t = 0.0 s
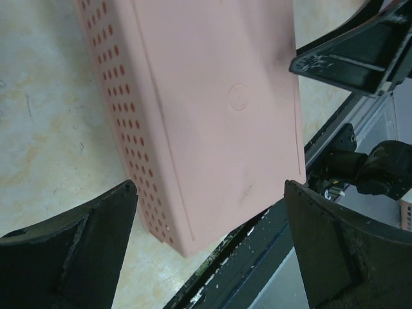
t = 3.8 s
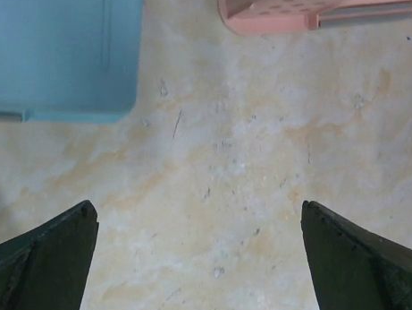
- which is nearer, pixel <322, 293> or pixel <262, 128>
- pixel <322, 293>
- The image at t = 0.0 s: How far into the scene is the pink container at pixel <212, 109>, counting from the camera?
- Its depth is about 22.3 cm.
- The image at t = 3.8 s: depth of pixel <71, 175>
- I'd estimate 22.4 cm.
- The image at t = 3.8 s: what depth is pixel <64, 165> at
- Estimated at 22.1 cm.
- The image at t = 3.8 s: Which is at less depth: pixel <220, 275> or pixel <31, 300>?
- The closer one is pixel <31, 300>.
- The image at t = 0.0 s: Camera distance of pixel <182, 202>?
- 22.0 cm.
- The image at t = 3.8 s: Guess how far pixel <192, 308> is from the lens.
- 27.1 cm from the camera.
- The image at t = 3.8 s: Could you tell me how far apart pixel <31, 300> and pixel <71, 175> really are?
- It's about 14.2 cm.
